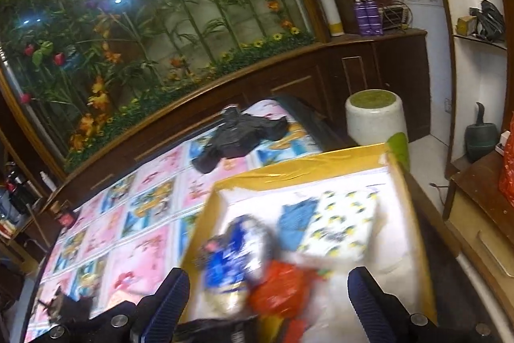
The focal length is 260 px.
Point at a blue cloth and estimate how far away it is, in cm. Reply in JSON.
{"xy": [297, 217], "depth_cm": 26.9}
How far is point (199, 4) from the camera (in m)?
0.981
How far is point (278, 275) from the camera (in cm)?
20.8
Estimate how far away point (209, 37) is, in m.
1.105
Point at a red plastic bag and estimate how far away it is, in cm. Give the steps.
Location: (279, 289)
Edges: (272, 316), (291, 264)
Size in pixels = sqrt((291 - 272)^2 + (316 - 264)^2) = 55 px
Physical size: about 4.6 cm
Depth = focal length * physical size / size in pixels = 260 * 4.6 / 55 = 21.7 cm
